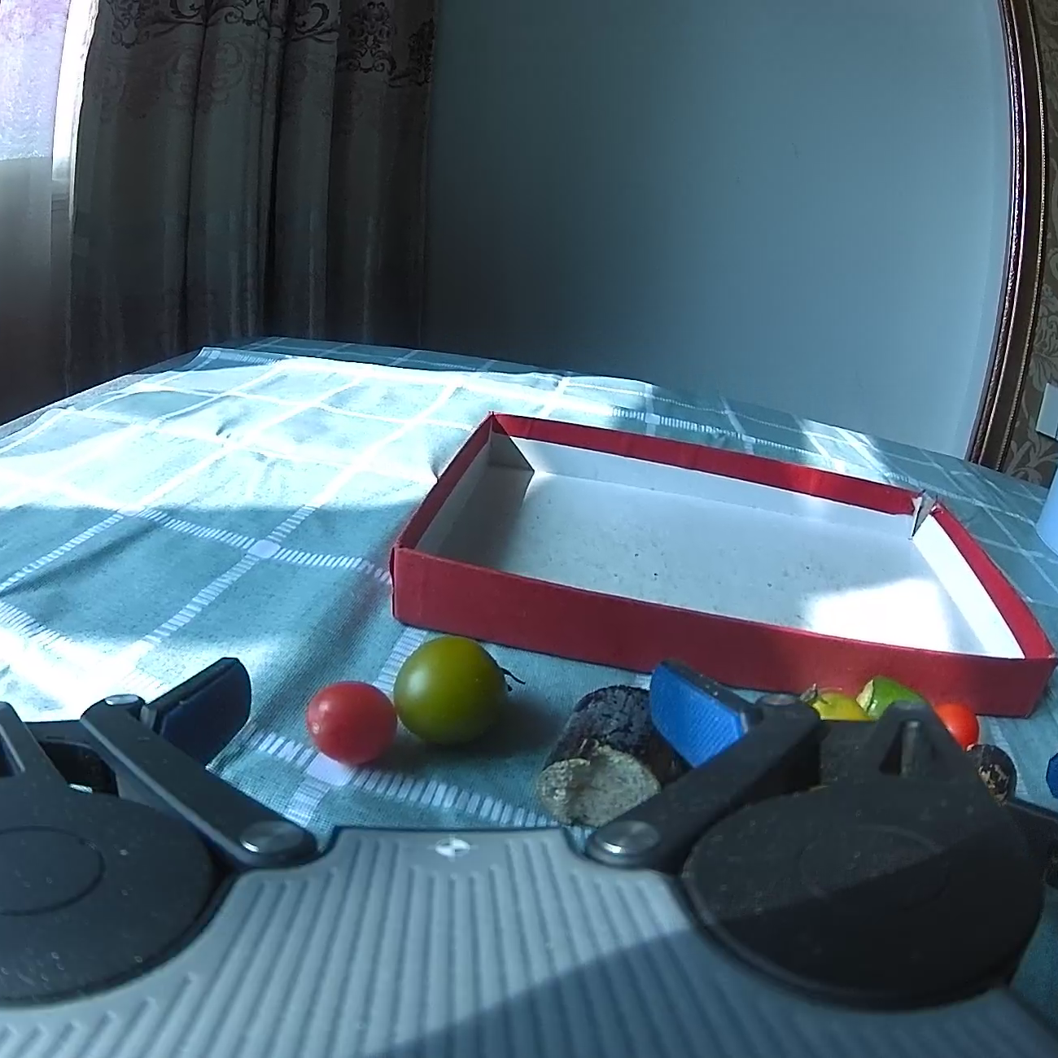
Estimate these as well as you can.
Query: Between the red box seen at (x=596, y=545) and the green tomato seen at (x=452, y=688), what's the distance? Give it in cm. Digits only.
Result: 15.4
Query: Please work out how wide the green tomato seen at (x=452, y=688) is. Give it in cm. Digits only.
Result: 3.4
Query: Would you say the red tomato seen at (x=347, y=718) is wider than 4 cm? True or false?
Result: false
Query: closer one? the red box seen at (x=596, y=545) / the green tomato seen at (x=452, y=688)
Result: green tomato
